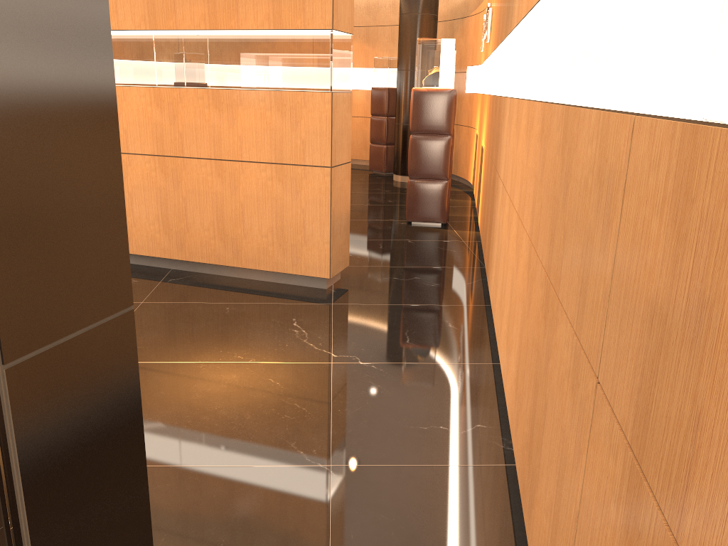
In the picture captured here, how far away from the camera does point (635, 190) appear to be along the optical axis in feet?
3.55

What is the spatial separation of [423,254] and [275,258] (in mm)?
1628

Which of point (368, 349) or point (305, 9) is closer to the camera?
point (368, 349)

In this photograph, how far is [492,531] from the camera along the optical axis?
7.26 ft

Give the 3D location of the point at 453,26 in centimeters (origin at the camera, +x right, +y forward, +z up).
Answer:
(147, 1040, 406)

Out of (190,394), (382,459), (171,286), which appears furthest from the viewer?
(171,286)

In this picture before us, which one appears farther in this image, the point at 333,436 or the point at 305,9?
the point at 305,9

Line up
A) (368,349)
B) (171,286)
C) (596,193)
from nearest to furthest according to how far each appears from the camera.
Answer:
(596,193), (368,349), (171,286)

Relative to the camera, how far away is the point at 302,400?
310cm

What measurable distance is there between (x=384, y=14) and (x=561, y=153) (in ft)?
35.3

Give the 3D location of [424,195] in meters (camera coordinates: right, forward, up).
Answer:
(0.67, 7.05, 0.87)

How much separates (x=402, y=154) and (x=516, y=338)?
800 centimetres

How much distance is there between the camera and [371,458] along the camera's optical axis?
2624 millimetres

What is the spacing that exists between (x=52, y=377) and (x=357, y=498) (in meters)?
1.34

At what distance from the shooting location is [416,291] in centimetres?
481

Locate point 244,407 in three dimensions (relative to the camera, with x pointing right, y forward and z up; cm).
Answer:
(-57, 301, -64)

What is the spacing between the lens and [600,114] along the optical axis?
1380 mm

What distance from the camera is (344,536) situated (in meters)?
2.17

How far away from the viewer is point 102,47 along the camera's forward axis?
1396 mm

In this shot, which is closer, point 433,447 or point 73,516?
point 73,516

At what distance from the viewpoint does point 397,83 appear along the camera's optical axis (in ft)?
33.6

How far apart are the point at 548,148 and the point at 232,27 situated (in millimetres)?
3107

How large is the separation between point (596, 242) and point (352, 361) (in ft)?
7.73
